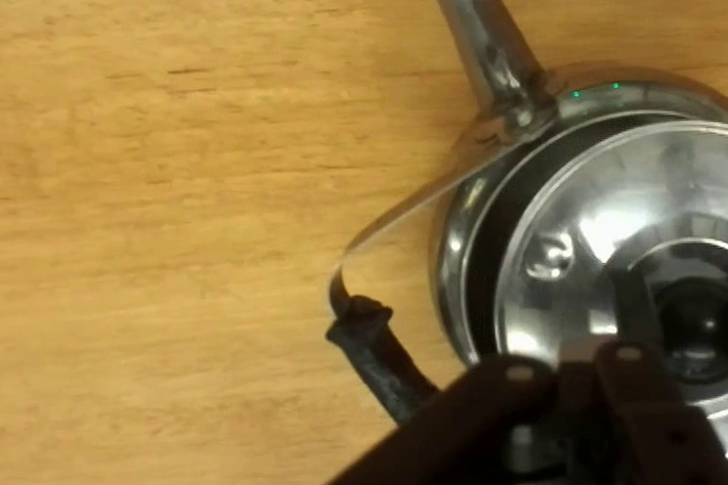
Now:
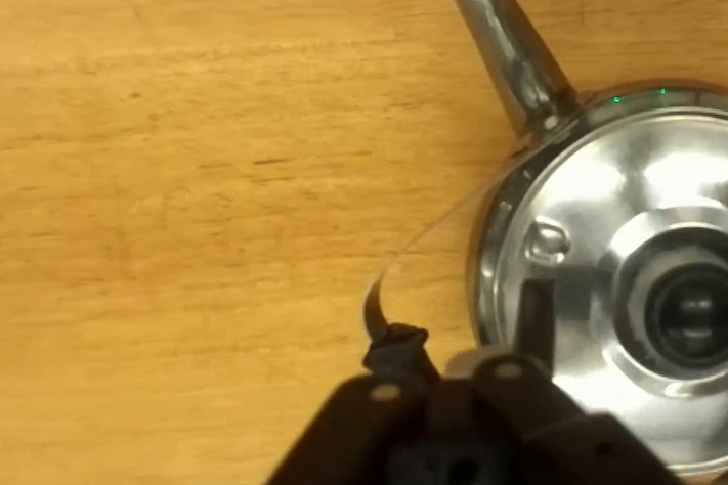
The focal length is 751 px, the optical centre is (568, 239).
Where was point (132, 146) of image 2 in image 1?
[28, 54]
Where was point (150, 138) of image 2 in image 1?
[47, 45]
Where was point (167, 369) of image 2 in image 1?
[92, 289]
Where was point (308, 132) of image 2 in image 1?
[227, 40]
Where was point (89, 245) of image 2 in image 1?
out of view
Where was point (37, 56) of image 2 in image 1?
out of view
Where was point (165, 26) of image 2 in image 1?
out of view
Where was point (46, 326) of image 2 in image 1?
out of view
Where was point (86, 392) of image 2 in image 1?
[5, 314]
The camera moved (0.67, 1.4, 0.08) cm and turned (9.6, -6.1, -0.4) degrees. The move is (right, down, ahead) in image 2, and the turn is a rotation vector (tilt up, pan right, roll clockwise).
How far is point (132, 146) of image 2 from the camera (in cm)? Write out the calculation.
Same point in image 1: (28, 54)
Lens distortion: small
With the camera's turn undone = (28, 54) rotated by (-9.6, 6.1, 0.4) degrees = (153, 188)
Disparity in y = 188 − 146 = 42 px
Pixels from centre = 188 − 239 = -51 px
Depth = (focal length × move down − pixels from centre × move ahead) / disparity = (751 × 1.4 − (-51) × 0.08) / 42 = (1051.4 − (-4.08)) / 42 = 1055.48 / 42 = 25.1 cm
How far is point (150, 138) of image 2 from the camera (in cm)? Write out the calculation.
Same point in image 1: (47, 45)
Lens distortion: small
With the camera's turn undone = (47, 45) rotated by (-9.6, 6.1, 0.4) degrees = (171, 180)
Disparity in y = 180 − 138 = 42 px
Pixels from centre = 180 − 239 = -59 px
Depth = (focal length × move down − pixels from centre × move ahead) / disparity = (751 × 1.4 − (-59) × 0.08) / 42 = (1051.4 − (-4.72)) / 42 = 1056.12 / 42 = 25.1 cm
